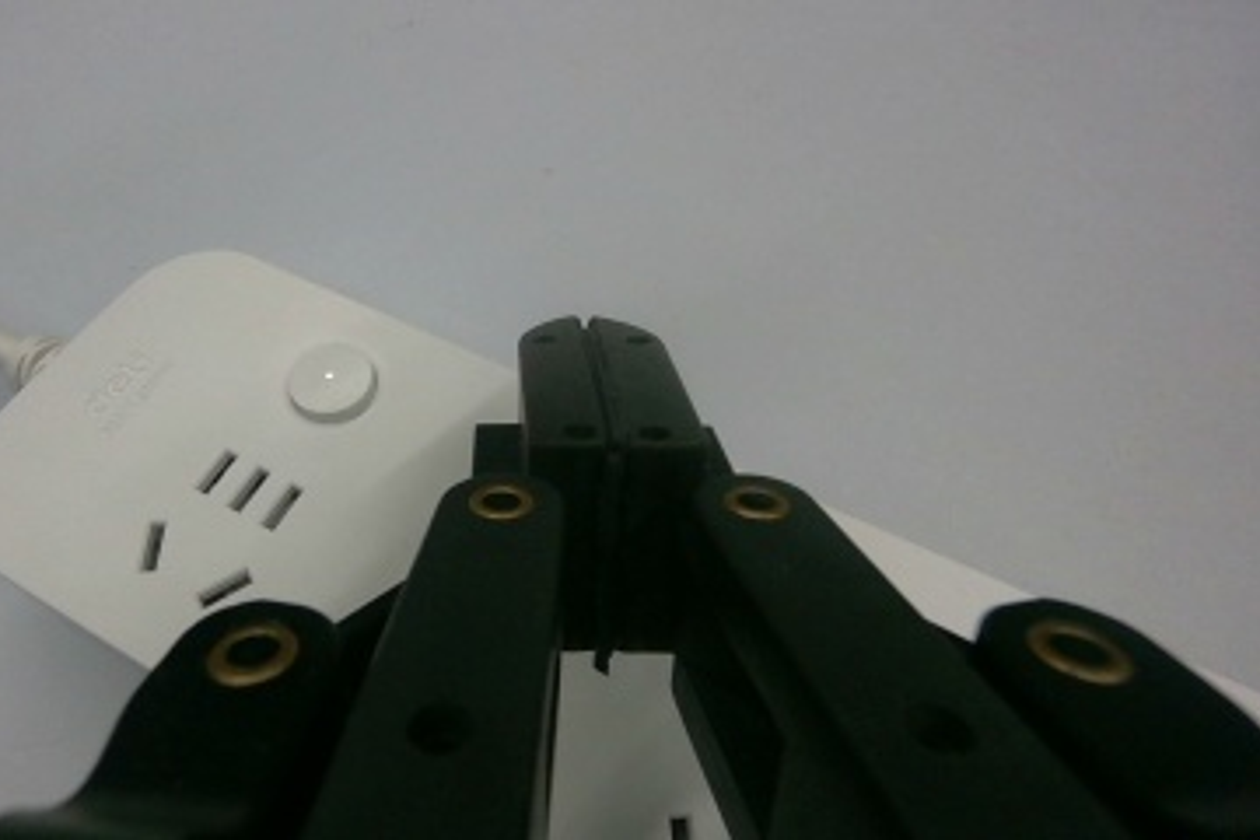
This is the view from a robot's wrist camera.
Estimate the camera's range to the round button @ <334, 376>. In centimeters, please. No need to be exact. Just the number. 13
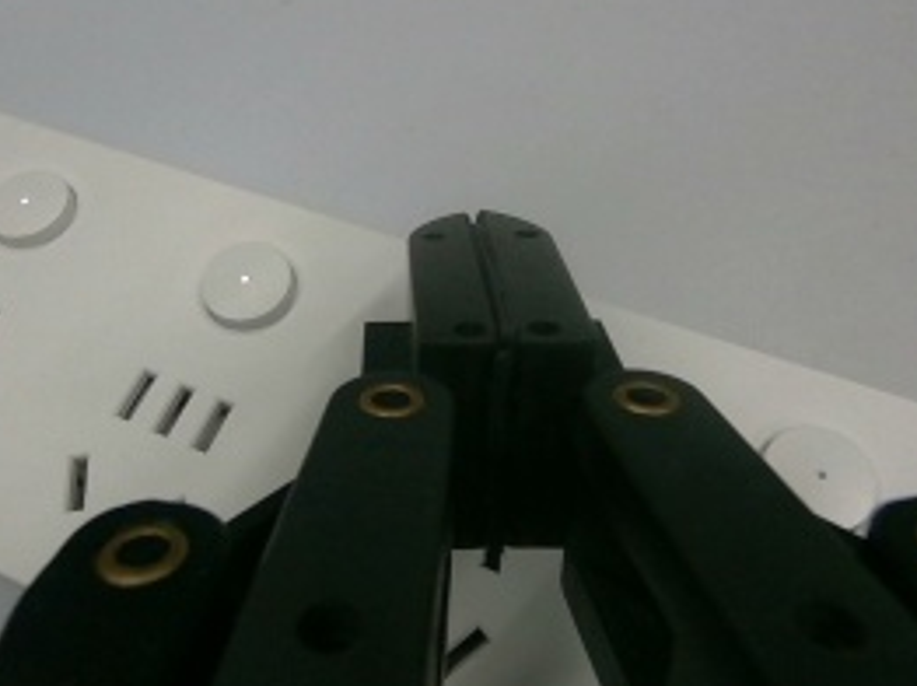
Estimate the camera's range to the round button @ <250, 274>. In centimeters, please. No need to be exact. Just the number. 12
